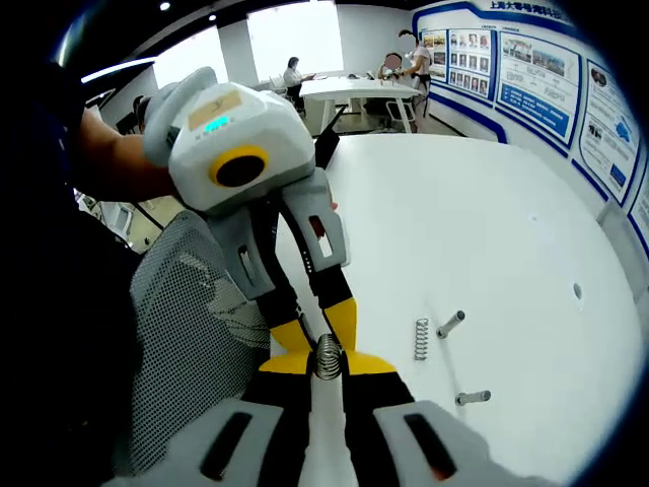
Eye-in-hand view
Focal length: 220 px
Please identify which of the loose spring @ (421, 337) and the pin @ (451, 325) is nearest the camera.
The pin is nearer.
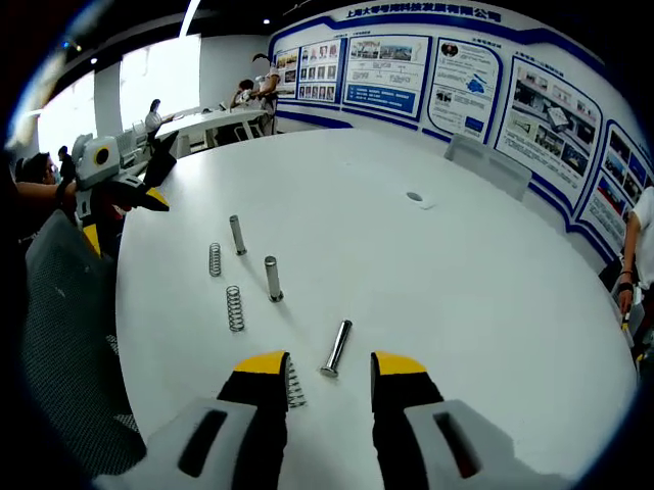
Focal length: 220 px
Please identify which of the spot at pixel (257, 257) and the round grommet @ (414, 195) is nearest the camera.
The spot at pixel (257, 257) is nearer.
